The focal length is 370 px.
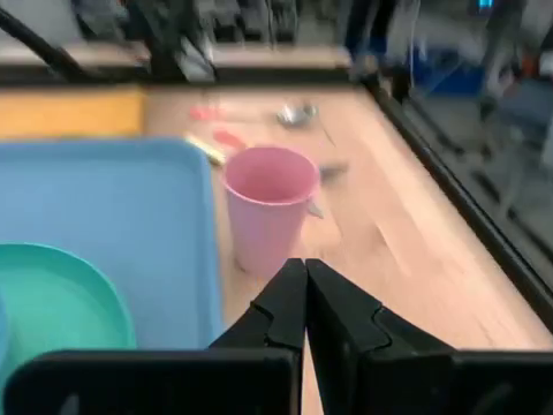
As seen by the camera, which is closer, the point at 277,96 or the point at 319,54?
the point at 277,96

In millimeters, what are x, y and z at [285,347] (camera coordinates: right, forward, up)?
(1, 58, -22)

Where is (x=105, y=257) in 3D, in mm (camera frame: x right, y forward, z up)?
(-165, 353, -48)

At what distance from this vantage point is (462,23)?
11.784 ft

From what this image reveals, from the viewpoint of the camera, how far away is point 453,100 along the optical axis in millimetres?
2639

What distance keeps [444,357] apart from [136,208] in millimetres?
410

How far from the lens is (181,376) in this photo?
3.4 cm

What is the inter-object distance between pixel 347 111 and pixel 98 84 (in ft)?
1.35

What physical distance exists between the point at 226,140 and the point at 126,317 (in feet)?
1.04

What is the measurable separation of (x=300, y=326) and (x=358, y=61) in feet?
2.47

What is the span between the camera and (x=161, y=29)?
1.211ft

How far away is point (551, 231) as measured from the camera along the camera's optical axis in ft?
5.61

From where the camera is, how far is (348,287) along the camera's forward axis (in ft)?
0.27

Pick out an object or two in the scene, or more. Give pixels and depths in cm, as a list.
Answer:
- cup [270,208]: 28.3 cm

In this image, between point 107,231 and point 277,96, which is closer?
point 107,231

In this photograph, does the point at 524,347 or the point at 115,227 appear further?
the point at 115,227

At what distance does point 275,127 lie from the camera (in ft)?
1.86

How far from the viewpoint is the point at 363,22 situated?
8.155 feet
